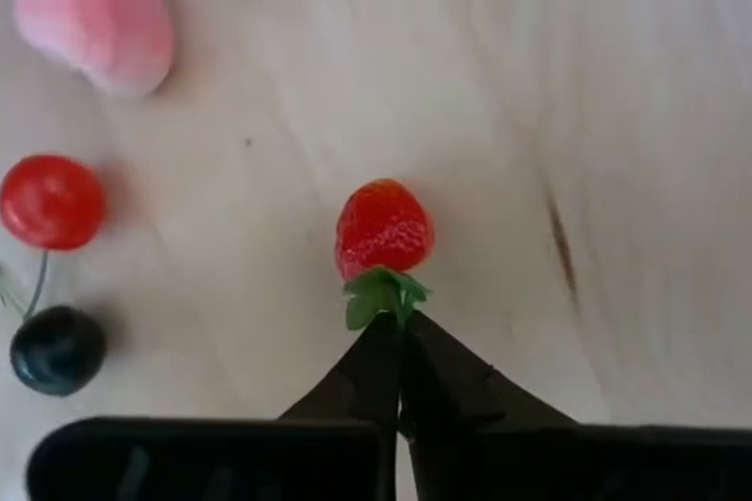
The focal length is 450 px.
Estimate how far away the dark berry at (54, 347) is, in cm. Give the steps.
Physical size ≈ 2.5 cm
Opposite edges: (27, 320), (89, 382)
Size in pixels = √((89 - 27)² + (382 - 320)²) = 88 px
Distance from the camera = focal length · physical size / size in pixels = 450 · 2.5 / 88 = 12.8 cm
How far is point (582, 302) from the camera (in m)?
0.106
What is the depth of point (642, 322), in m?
0.104
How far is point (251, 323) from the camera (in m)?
0.127
